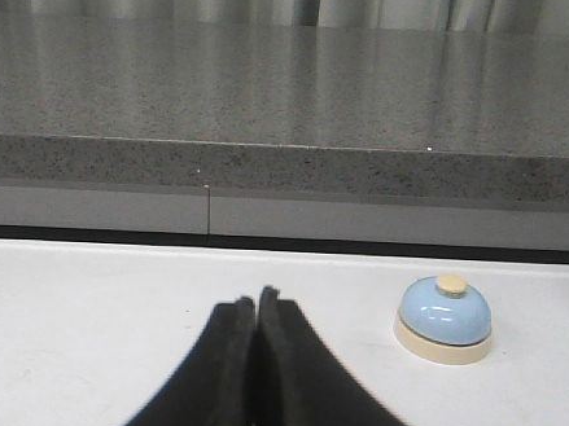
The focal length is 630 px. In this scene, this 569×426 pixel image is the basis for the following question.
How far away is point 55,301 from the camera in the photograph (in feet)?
1.51

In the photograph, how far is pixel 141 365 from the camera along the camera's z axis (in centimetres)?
40.2

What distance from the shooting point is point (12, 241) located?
539 millimetres

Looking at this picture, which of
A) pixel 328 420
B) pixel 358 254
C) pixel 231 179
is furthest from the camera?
pixel 358 254

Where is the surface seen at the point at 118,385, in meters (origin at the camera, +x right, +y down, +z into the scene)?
(-0.100, 0.104, 0.385)

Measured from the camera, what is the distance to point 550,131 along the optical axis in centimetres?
56.1

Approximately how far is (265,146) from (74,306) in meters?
0.19

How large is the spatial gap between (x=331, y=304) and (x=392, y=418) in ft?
1.31

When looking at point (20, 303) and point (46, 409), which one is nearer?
point (46, 409)

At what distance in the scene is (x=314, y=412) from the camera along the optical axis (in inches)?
3.10

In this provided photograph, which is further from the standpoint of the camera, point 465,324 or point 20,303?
point 20,303

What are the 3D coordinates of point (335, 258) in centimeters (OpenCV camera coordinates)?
(4.2, 3.8, 54.0)

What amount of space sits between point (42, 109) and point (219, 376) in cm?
53.8

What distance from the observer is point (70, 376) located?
15.32 inches

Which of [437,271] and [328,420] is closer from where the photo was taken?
[328,420]

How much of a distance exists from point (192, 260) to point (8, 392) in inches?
7.33

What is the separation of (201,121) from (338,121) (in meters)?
0.12

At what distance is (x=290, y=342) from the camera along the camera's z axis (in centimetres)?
10.2

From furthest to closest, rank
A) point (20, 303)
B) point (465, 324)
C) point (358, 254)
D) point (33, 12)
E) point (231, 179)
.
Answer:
point (33, 12), point (358, 254), point (231, 179), point (20, 303), point (465, 324)

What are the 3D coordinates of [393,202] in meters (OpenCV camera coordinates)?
(0.090, -0.009, 0.532)

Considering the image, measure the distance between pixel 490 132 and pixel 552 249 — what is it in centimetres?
10.9

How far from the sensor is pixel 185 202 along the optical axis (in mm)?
537

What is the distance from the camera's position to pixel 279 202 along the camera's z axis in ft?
1.76
